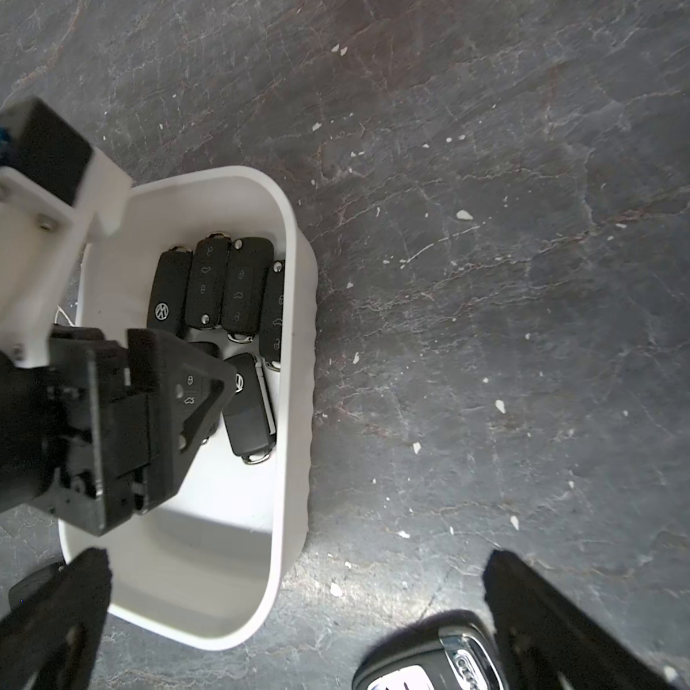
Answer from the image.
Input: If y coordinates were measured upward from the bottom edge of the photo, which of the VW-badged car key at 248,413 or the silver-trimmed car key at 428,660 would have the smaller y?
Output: the silver-trimmed car key
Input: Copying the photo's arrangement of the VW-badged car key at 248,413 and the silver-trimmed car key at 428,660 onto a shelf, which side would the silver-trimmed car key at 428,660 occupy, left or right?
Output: right
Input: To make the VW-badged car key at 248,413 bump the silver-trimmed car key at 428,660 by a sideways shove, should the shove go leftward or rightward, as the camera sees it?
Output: rightward
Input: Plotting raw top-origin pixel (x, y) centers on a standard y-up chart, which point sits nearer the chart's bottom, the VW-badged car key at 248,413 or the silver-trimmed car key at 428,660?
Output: the VW-badged car key
